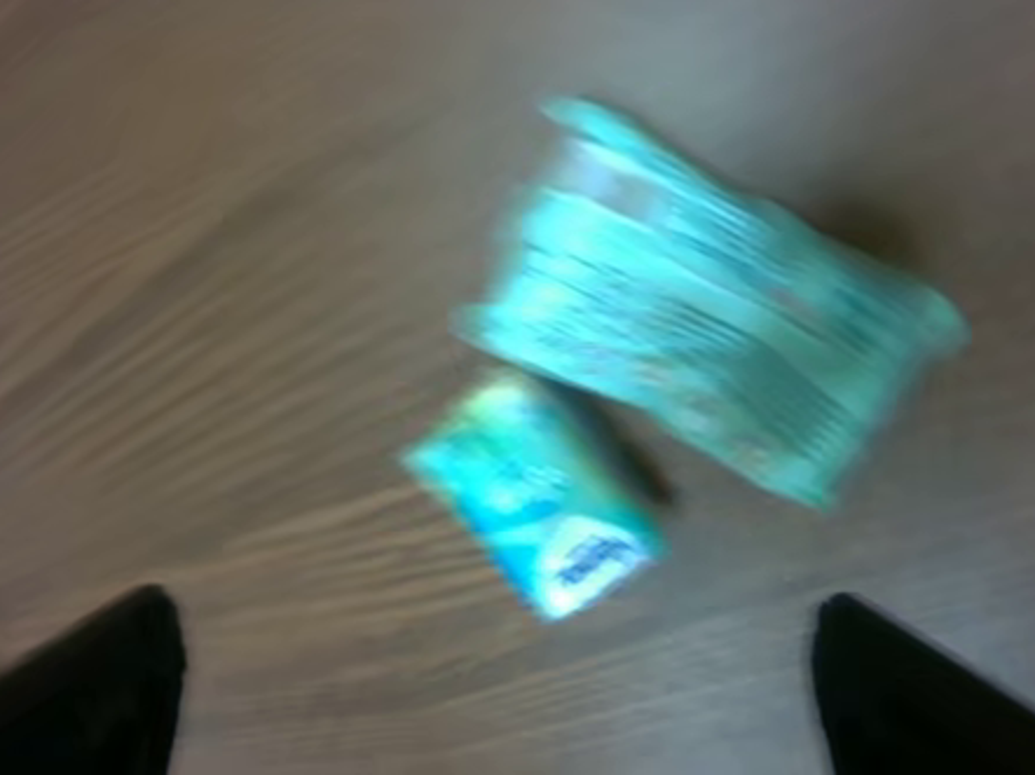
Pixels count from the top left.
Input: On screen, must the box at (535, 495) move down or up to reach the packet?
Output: Up
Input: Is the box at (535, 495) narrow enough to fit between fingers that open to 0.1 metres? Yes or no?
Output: Yes
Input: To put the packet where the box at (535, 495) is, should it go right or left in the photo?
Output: Left
